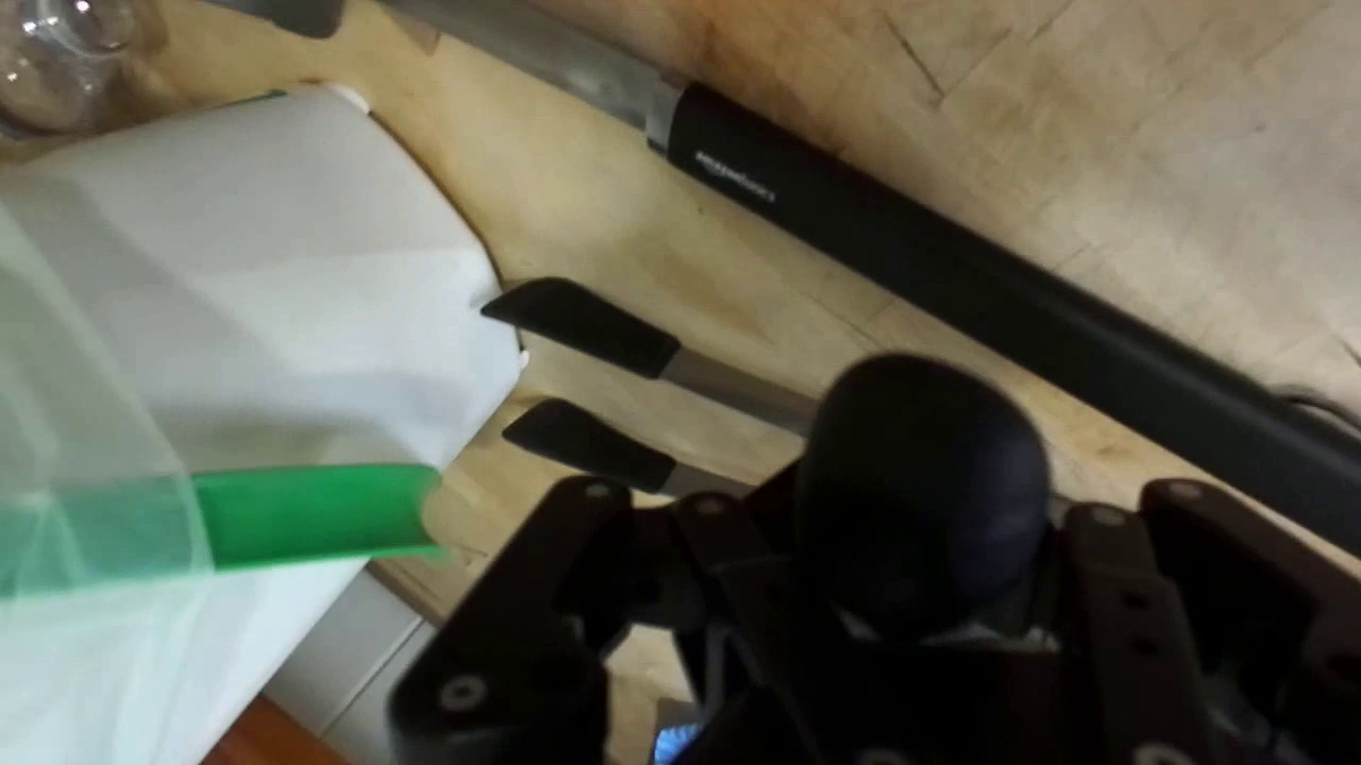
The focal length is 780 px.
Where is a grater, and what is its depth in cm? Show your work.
Pixel: (919, 466)
Endpoints: (804, 451), (1036, 554)
Size in pixels = √((1036 − 804)² + (554 − 451)²) = 254 px
Actual size ≈ 3.6 cm
Distance from the camera = focal length × actual size / size in pixels = 780 × 3.6 / 254 = 11.1 cm
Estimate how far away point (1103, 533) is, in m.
0.117
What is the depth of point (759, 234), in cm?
24.9
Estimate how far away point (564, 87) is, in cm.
24.6
